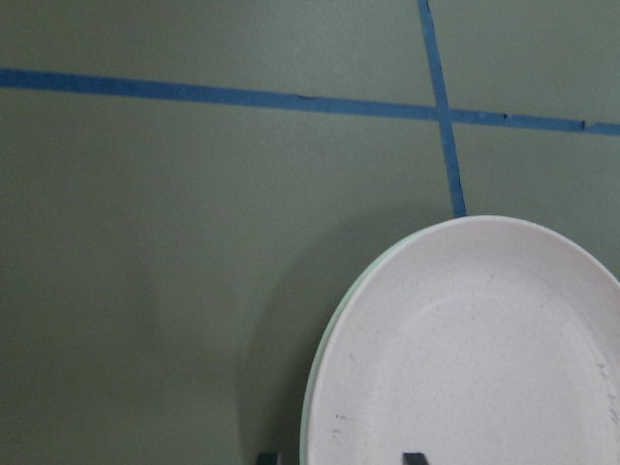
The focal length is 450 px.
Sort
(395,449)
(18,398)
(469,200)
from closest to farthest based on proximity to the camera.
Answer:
(18,398), (395,449), (469,200)

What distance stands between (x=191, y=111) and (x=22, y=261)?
0.387ft

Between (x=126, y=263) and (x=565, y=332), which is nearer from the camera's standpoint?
(x=126, y=263)

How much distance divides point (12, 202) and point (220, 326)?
120 millimetres

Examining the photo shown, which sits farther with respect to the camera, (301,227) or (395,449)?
(301,227)

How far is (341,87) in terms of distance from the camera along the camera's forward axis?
0.30 m

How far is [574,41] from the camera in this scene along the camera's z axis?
0.38 m

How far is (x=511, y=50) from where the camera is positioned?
354 millimetres

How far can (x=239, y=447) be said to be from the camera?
8.79 inches

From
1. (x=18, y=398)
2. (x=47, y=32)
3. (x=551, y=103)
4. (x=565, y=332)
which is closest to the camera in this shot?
(x=18, y=398)

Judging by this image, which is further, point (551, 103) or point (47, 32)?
point (551, 103)

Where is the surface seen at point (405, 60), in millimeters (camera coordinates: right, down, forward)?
(67, -124, 319)

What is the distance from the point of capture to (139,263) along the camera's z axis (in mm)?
232

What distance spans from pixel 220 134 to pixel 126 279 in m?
0.10

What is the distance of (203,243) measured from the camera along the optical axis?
0.24 meters

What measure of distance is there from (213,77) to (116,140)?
69 millimetres

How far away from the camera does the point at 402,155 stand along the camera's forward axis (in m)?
0.30

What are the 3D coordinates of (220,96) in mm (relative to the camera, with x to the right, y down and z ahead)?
(-54, -83, 270)

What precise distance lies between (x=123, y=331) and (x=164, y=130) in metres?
0.11

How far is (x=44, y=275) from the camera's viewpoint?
218 mm

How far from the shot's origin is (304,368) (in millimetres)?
241

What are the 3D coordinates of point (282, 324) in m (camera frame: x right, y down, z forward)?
(-0.015, 0.048, 0.244)

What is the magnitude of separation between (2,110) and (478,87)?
30.5cm
